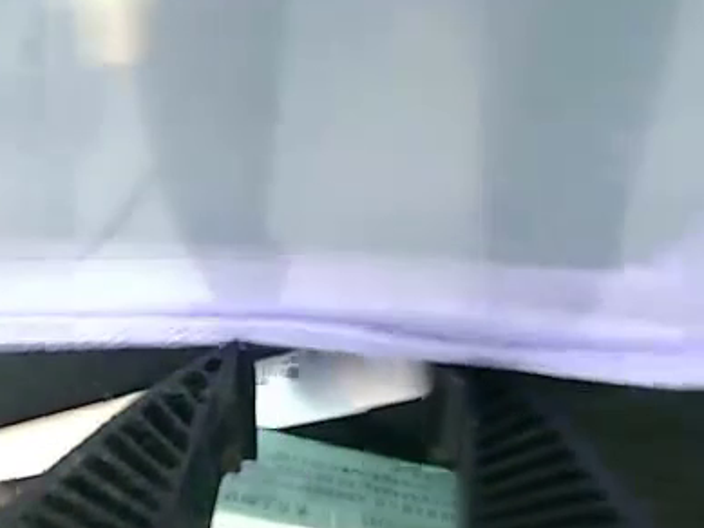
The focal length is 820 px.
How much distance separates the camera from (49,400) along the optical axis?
186 millimetres

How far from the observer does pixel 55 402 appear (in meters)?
0.18

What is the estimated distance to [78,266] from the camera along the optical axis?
6.56 inches

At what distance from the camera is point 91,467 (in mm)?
108
